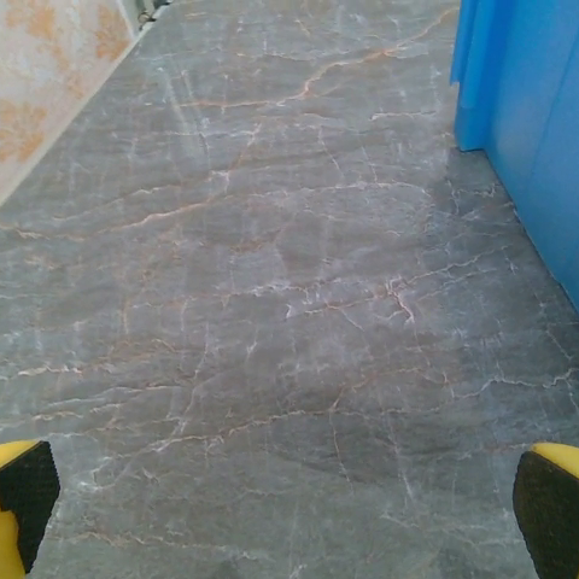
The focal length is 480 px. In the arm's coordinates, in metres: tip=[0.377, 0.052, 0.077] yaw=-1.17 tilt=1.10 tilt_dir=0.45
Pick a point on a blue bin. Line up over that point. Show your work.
Blue bin: at (566, 79)
Spot straight below the gripper: (311, 531)
Gap right in the image ≈ 0.091 m
Gap up in the image ≈ 0.112 m
Image right, in the arm's axes = (cos(yaw), sin(yaw)) = (cos(-1.17), sin(-1.17)) = (0.390, -0.921)
Image up, in the arm's axes = (-sin(yaw), cos(yaw)) = (0.921, 0.390)
Move = gap right × image right + gap up × image up = 0.091 × (0.390, -0.921) + 0.112 × (0.921, 0.390) = (0.139, -0.040) m
New position = tip + move = (0.377, 0.052) + (0.139, -0.040) = (0.516, 0.012) m
Distance to move = √(0.139² + (-0.040)²) = 0.145 m
Lined up before the move (within 0.02 m)? 0.145 ≥ 0.02, so no
